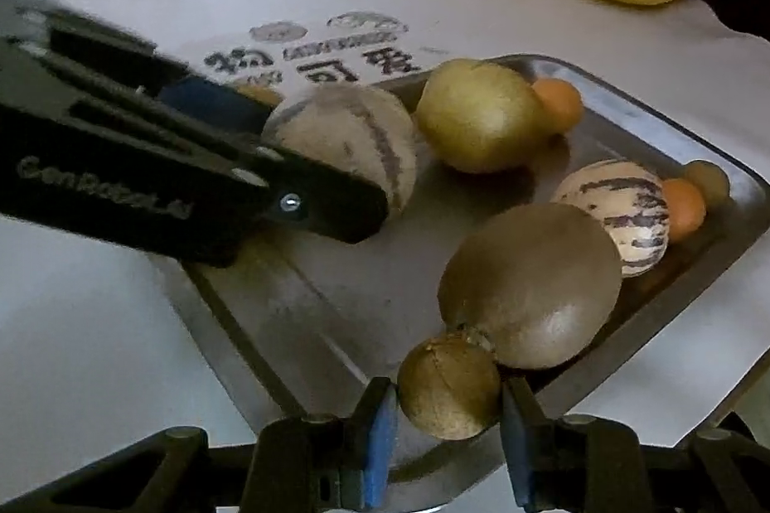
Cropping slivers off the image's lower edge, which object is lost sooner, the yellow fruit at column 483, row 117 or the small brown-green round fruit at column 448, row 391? The small brown-green round fruit
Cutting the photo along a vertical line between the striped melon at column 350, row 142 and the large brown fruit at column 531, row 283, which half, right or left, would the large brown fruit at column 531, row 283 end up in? Right
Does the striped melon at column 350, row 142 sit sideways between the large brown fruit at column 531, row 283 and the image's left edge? Yes
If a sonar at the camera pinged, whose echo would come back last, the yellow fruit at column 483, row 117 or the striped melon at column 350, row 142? The yellow fruit
